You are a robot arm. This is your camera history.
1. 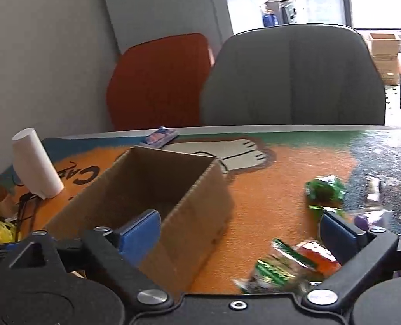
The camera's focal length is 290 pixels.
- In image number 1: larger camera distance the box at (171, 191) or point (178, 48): Point (178, 48).
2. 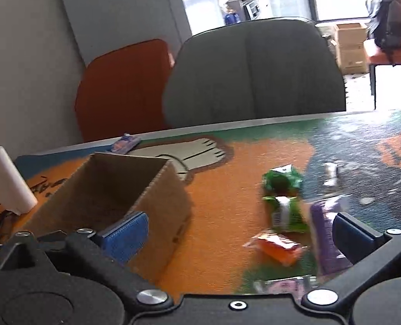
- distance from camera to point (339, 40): 216 centimetres.
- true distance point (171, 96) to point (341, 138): 46 centimetres.
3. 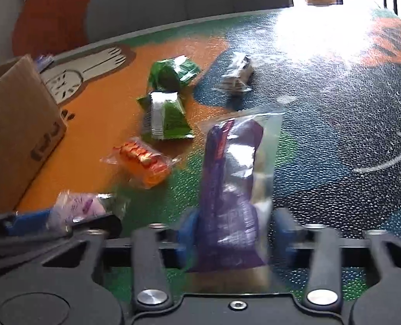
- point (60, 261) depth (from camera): 8 centimetres.
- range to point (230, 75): 25 centimetres.
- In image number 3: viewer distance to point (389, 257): 7 centimetres.
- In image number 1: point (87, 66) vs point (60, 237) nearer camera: Point (60, 237).
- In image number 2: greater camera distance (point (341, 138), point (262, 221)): Point (341, 138).
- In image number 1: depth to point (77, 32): 98 centimetres.
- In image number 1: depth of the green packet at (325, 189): 35 centimetres.
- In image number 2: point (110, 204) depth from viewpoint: 45 centimetres.
